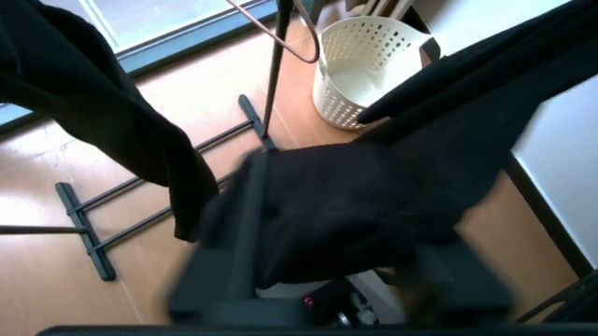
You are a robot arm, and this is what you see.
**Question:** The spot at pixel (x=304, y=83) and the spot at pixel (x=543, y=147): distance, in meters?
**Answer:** 1.00 m.

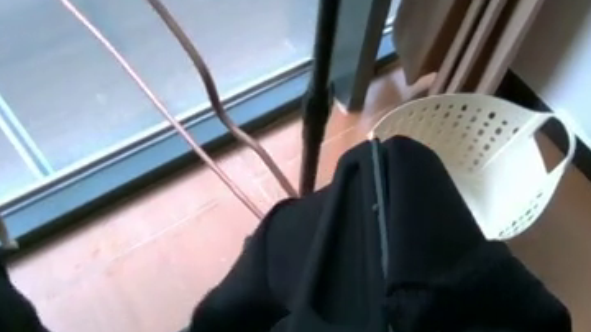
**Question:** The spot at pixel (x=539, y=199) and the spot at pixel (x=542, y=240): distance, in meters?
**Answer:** 0.19 m.

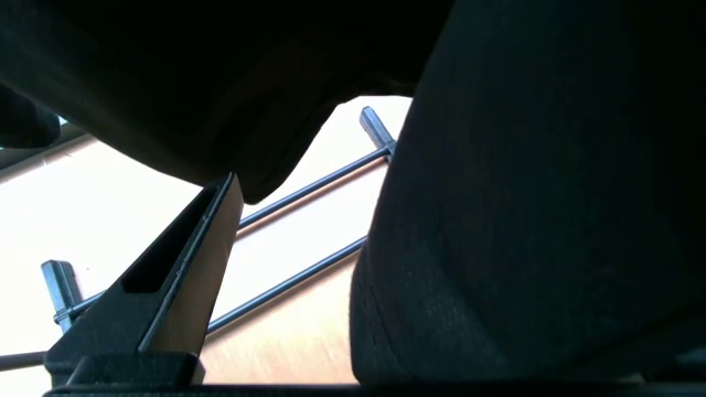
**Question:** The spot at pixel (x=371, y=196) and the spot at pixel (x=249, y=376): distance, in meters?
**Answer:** 0.48 m.

